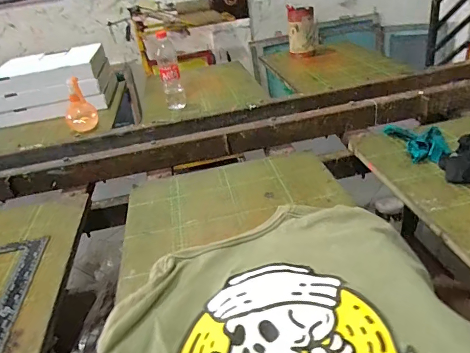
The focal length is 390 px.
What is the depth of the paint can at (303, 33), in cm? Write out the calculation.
Edges: (300, 6), (303, 55)
True size ≈ 20.0 cm
Size in pixels = √((303 − 300)² + (55 − 6)²) = 49 px
Distance from the camera = focal length × true size ÷ size in pixels = 390 × 20.0 ÷ 49 = 159.2 cm
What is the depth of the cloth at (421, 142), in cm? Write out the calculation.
Edges: (384, 133), (443, 135)
True size ≈ 12.5 cm
Size in pixels = √((443 − 384)² + (135 − 133)²) = 59 px
Distance from the camera = focal length × true size ÷ size in pixels = 390 × 12.5 ÷ 59 = 82.6 cm
